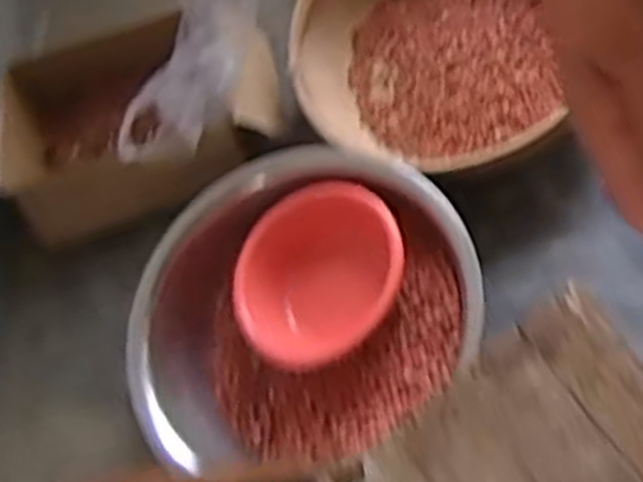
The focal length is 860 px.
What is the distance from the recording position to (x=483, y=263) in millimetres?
1152

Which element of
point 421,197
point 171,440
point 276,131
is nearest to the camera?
point 171,440

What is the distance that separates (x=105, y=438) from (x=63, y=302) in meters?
0.225

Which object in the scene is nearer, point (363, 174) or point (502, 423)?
point (502, 423)

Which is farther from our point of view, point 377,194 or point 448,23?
point 448,23

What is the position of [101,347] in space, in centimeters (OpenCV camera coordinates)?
(-34.0, 16.4, 145.4)

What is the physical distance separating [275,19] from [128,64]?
11.57 inches

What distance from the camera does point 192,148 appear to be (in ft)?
4.231

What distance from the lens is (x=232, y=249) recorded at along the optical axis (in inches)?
50.43

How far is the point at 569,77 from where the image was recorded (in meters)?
0.297

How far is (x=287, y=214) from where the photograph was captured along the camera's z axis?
1.202 m

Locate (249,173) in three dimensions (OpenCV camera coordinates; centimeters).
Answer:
(-9.8, -9.6, 123.2)

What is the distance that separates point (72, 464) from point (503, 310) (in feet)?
2.210

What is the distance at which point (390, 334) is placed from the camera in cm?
117.6

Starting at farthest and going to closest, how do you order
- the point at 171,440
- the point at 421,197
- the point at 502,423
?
the point at 421,197 → the point at 171,440 → the point at 502,423

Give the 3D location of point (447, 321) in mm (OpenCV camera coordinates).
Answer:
(162, 102, 1105)

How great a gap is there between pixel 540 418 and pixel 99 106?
0.941m

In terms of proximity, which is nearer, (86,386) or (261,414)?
(261,414)

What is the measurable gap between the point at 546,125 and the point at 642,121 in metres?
0.860

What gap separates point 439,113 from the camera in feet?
4.273

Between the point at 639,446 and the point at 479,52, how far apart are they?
71.8 centimetres

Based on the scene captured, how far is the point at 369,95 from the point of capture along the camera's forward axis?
1.376 meters

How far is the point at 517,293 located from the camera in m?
1.147
